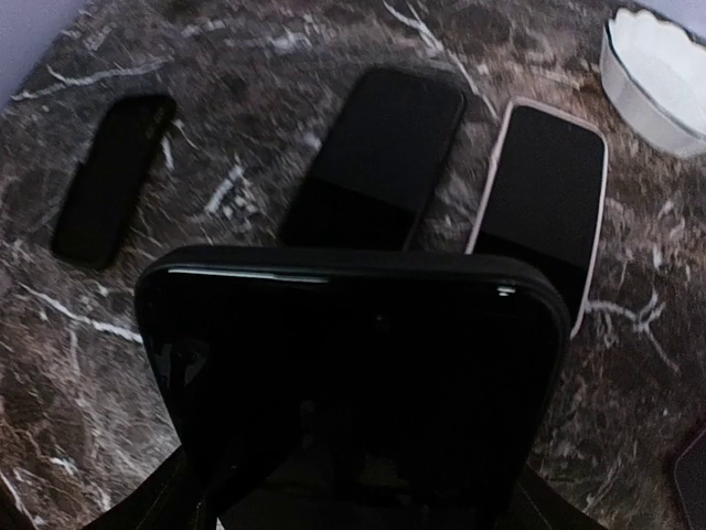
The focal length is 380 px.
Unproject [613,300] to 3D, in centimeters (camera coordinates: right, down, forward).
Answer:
(16.4, 2.1, 18.8)

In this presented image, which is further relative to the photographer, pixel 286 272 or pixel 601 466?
pixel 601 466

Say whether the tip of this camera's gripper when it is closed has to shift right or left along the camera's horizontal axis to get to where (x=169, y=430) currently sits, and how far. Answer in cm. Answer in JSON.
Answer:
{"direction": "left", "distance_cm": 10.6}

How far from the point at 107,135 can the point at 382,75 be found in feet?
0.756

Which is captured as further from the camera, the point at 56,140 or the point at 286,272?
the point at 56,140

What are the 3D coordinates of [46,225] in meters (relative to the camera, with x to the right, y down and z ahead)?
(-0.257, -0.035, 0.258)

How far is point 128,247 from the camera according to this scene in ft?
0.781

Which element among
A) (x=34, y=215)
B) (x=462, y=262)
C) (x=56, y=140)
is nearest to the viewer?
(x=462, y=262)

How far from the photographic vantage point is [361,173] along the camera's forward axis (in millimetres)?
220

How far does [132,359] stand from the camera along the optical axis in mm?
214

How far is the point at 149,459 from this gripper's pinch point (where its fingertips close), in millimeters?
172

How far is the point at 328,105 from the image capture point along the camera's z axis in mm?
249

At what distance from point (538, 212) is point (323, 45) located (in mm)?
207

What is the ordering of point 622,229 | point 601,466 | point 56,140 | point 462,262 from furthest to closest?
point 56,140 → point 622,229 → point 601,466 → point 462,262

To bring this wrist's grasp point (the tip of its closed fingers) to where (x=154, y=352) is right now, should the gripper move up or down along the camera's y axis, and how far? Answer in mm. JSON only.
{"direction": "up", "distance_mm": 36}

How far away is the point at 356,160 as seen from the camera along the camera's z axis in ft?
0.734

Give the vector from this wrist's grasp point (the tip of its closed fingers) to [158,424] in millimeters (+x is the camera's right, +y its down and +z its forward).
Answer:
(-114, 46, 107)

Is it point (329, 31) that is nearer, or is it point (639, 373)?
point (639, 373)

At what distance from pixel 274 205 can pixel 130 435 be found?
17.6 centimetres

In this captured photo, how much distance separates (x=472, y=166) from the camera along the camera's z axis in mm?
223

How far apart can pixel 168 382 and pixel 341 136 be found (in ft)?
0.654

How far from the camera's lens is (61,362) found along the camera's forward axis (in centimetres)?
22.0

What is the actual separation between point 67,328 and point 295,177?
20.2 cm

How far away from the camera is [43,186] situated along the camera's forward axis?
27.2 centimetres

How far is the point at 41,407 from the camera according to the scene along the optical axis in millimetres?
212

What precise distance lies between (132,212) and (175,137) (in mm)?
66

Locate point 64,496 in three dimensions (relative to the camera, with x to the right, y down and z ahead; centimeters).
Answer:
(-20.6, 17.0, 19.1)
